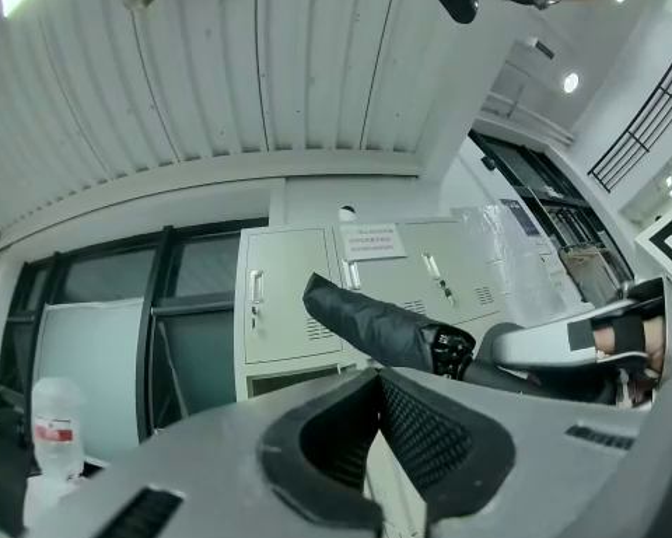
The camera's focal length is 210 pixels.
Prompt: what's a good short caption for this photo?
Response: gripper view of a room with storage lockers

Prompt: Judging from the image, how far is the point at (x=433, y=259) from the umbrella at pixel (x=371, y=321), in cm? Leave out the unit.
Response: 58.2

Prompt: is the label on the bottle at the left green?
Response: no, it's red and white

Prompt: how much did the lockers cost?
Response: can't tell from the photo

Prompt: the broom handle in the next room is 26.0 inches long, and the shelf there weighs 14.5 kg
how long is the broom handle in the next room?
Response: 26.0 inches

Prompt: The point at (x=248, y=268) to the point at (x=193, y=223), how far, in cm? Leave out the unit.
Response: 139.2

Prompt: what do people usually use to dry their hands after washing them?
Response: a towel

